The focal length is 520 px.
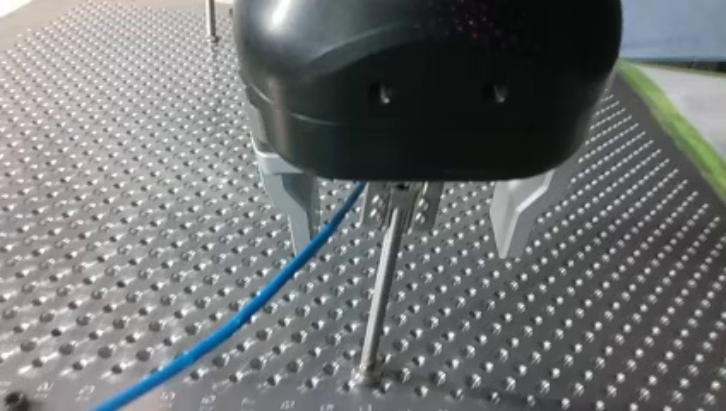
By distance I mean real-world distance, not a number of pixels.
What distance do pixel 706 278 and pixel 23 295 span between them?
18.27 inches

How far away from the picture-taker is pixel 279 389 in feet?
0.898

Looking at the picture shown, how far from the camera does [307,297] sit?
32.8 cm

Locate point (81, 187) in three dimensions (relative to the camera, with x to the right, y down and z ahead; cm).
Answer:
(-21.3, -2.5, 38.7)

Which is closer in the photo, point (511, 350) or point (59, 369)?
point (59, 369)

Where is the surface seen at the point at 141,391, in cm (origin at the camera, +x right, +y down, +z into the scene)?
(-11.1, 8.3, 25.5)

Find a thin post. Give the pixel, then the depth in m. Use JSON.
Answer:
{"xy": [382, 290], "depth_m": 0.248}

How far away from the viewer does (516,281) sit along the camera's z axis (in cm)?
36.4

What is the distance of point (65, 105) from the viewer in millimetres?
481

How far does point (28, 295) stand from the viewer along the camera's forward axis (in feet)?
0.990

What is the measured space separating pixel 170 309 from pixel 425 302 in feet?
0.519

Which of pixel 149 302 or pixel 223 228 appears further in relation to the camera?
pixel 223 228

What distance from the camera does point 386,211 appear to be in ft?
0.718

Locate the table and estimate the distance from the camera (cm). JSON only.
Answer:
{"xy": [129, 172], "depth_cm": 41.3}

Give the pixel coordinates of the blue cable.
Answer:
[257,300]

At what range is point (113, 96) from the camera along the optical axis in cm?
50.5

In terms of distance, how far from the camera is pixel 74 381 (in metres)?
0.263

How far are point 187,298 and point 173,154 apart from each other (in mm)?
169

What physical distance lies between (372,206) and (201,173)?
0.813 ft

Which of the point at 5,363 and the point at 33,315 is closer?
the point at 5,363
